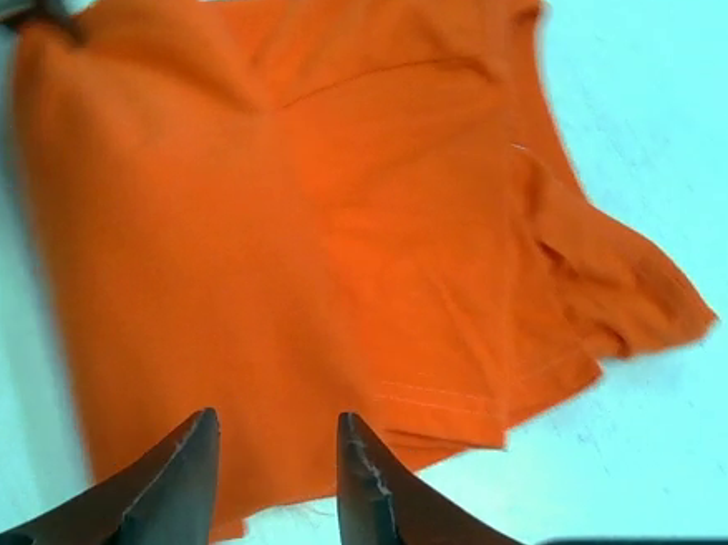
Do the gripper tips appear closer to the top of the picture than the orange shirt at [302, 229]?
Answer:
nope
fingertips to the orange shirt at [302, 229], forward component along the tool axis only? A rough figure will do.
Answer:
0.09 metres
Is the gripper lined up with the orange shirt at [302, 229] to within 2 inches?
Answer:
yep
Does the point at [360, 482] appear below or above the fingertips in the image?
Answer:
below
